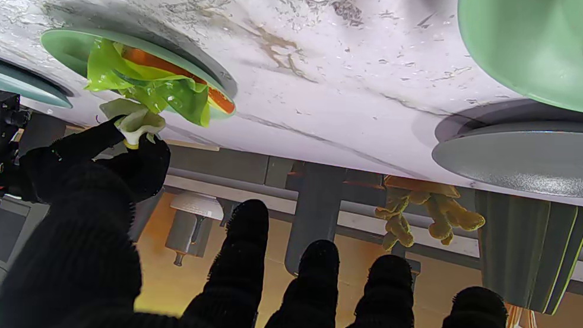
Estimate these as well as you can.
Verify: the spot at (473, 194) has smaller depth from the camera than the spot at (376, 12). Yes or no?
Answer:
no
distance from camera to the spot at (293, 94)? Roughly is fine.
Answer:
roughly 0.31m
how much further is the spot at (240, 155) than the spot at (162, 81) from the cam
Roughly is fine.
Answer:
roughly 0.45m
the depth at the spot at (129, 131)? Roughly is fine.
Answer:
roughly 0.30m
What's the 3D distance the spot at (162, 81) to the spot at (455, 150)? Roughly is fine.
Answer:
roughly 0.25m
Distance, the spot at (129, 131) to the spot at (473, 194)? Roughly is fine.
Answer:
roughly 0.46m
